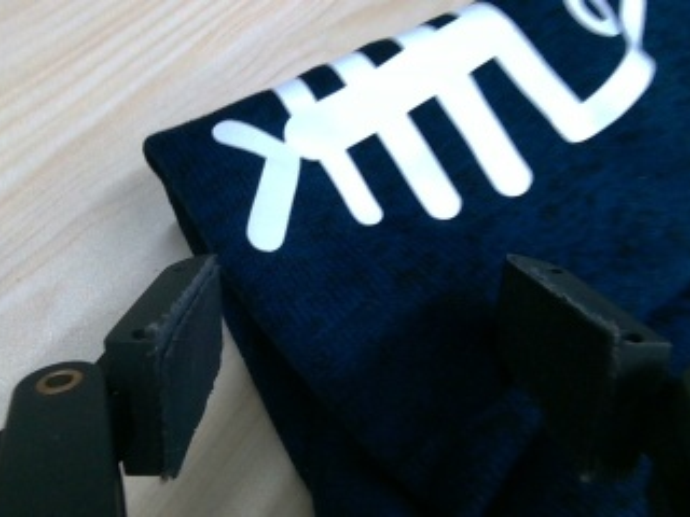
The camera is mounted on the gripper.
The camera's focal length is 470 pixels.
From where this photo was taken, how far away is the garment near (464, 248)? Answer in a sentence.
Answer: The garment near (464, 248) sits about 11.9 cm away.
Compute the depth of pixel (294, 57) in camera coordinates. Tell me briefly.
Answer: Roughly 17.9 cm from the viewpoint.
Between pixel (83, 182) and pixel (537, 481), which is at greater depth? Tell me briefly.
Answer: Farther: pixel (83, 182)
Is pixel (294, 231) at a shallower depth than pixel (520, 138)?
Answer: Yes
